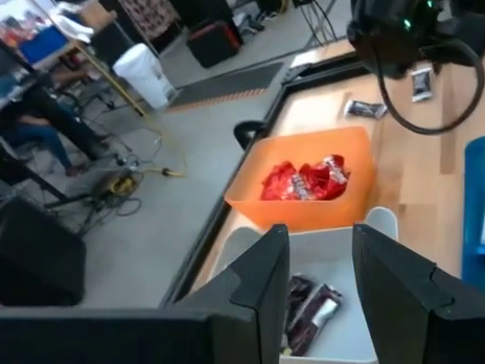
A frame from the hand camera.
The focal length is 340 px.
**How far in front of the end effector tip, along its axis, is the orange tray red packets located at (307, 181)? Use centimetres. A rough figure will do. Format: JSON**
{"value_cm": 34}

